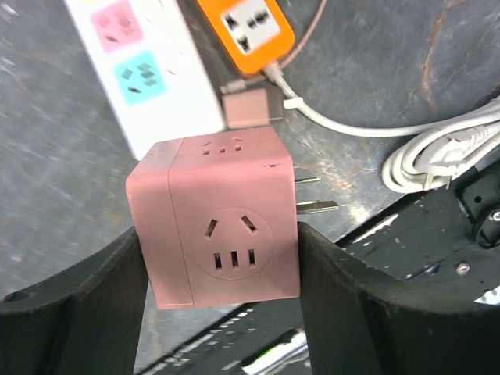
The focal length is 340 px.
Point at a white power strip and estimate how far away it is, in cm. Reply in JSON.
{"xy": [135, 35], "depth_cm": 25.6}
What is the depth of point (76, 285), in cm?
8.2
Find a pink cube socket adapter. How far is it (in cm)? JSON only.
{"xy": [211, 189], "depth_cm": 12.0}
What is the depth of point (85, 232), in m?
0.313
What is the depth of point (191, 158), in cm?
13.2
